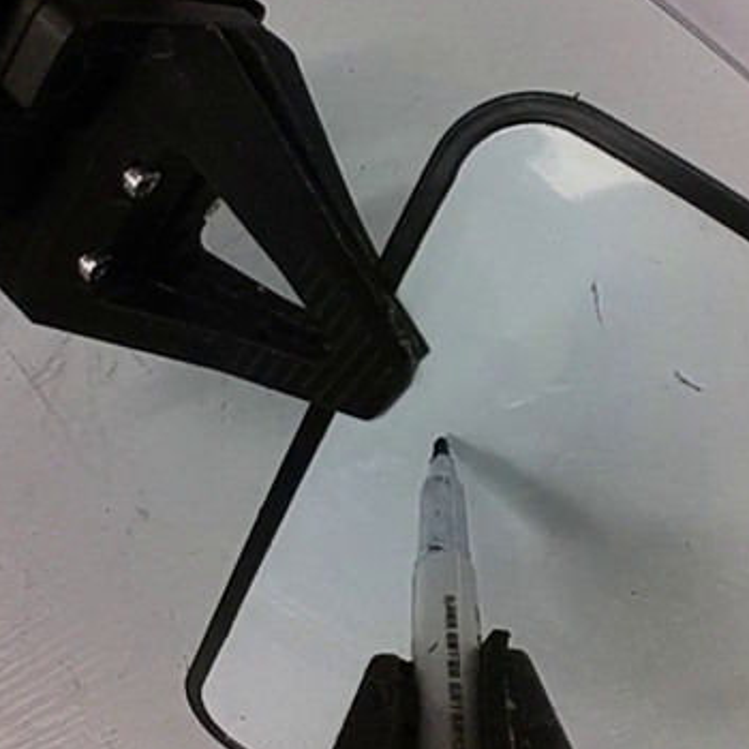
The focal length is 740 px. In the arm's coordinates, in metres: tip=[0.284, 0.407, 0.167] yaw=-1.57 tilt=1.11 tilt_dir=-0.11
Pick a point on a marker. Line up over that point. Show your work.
Marker: at (444, 578)
Where the gripper would land: (461, 684)
Error right in the picture ≈ -0.002 m
Error up in the picture ≈ 0.016 m
Picture right, in the arm's axes = (cos(yaw), sin(yaw)) = (cos(-1.57), sin(-1.57)) = (0.001, -1.000)
Picture up, in the arm's axes = (-sin(yaw), cos(yaw)) = (1.000, 0.001)
Move = error right * picture right + error up * picture up = -0.002 * (0.001, -1.000) + 0.016 * (1.000, 0.001) = (0.016, 0.002) m
Goal = tip + move = (0.284, 0.407) + (0.016, 0.002) = (0.300, 0.409) m
Length of the move = sqrt(0.016^2 + 0.002^2) = 0.016 m
Already lined up (within 0.02 m)? 0.016 < 0.02, so yes
